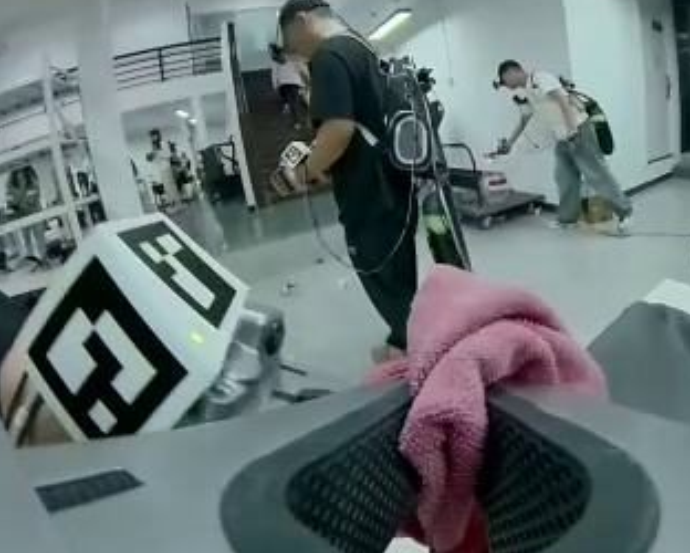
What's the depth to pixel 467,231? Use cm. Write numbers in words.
two hundred ninety-five centimetres

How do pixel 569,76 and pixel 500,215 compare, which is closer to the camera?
pixel 569,76

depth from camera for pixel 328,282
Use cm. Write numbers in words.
two hundred sixty-four centimetres

